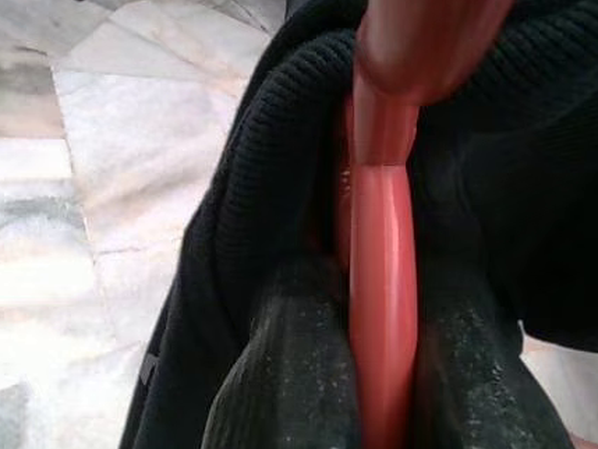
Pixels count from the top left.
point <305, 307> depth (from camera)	6.9 centimetres
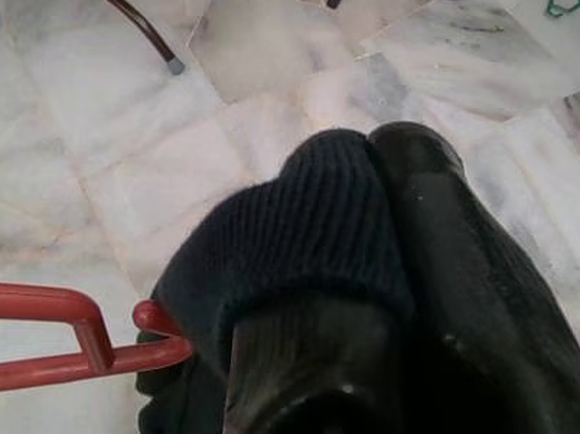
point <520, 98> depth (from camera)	107.0 centimetres
